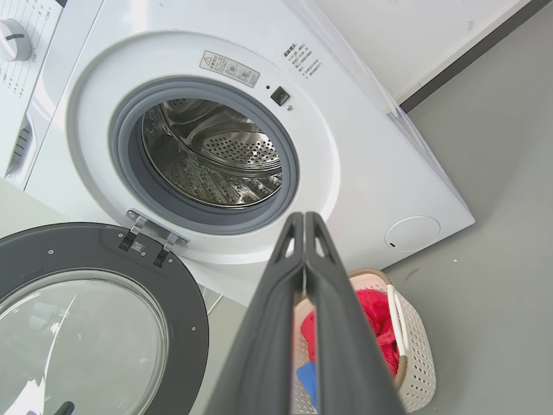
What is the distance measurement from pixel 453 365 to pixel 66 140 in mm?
770

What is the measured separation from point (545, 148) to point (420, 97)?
49.5cm

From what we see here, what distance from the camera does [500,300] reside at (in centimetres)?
46.6

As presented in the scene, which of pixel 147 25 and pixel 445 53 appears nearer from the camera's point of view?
pixel 147 25

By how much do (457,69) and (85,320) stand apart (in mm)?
1190

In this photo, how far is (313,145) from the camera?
479mm

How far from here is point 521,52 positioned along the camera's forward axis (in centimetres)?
72.2

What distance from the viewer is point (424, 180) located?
19.17 inches

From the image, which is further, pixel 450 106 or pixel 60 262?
pixel 450 106

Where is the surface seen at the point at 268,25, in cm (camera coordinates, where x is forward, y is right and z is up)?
(35.3, -1.1, 23.0)

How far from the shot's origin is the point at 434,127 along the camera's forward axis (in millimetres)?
846

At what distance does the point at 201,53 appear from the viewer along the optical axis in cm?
40.1

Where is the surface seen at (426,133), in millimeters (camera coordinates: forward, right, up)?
(860, 474, 236)

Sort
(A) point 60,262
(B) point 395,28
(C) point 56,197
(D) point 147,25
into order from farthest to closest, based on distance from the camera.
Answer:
(B) point 395,28 > (C) point 56,197 > (A) point 60,262 > (D) point 147,25

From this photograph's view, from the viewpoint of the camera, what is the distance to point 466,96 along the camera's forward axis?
2.637ft

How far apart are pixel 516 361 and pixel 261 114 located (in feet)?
1.838

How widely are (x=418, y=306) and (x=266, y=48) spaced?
0.565m

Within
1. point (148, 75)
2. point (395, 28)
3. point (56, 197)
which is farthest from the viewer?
point (395, 28)

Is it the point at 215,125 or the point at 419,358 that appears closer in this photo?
the point at 419,358

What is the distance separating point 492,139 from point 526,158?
116mm

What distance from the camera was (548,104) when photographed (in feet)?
1.920

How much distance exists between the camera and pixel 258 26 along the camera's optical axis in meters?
0.355

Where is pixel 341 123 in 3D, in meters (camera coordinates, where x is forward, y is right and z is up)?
(0.429, 0.100, 0.130)
